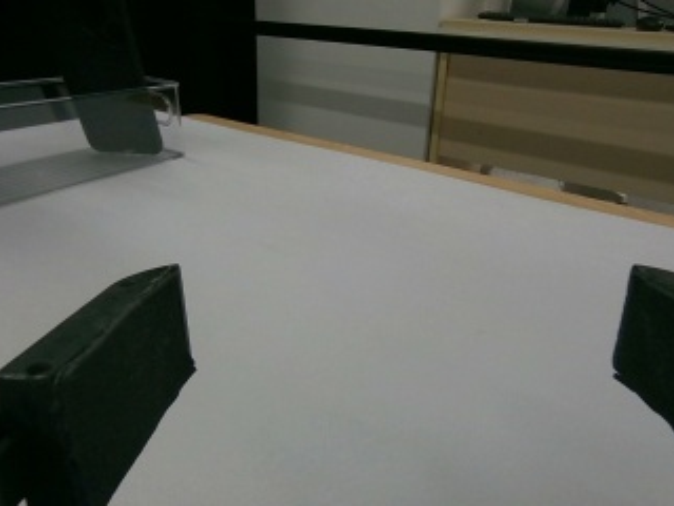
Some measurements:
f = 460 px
Q: Tell me which of point x=213, y=420 and point x=546, y=91 is more distant from the lens.
A: point x=546, y=91
Q: Which is nearer to the camera, would you say: point x=432, y=249 or point x=514, y=163?
A: point x=432, y=249
Q: Measure point x=542, y=66 to point x=546, y=91, straight line. [mm] Leave out the unit.
A: 71
Q: Give me the range from the camera to point x=281, y=254. [mm] Leave out the unit.
A: 308
Q: the depth at point x=369, y=213? [mm] Leave out the unit.
A: 369
Q: How far is point x=542, y=66 from where the picture was taken? [mm] Leave out the unit.
A: 1263
